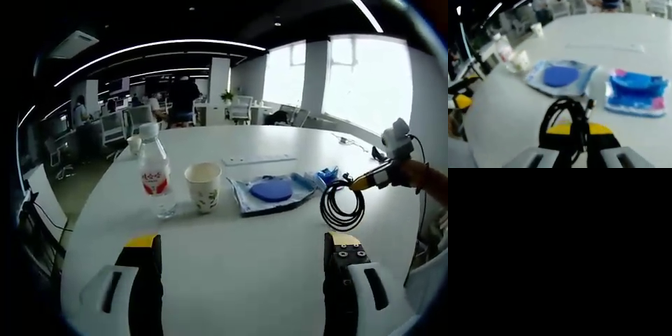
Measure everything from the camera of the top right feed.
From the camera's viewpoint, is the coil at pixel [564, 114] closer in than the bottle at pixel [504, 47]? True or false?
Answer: true
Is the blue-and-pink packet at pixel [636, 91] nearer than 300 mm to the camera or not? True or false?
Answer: true
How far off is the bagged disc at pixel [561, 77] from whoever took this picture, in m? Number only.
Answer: 0.277
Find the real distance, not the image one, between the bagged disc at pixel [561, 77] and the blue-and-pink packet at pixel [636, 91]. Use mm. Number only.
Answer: 186
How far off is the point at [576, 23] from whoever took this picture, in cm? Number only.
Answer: 60.5
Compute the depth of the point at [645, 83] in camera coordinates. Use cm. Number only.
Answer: 17.5
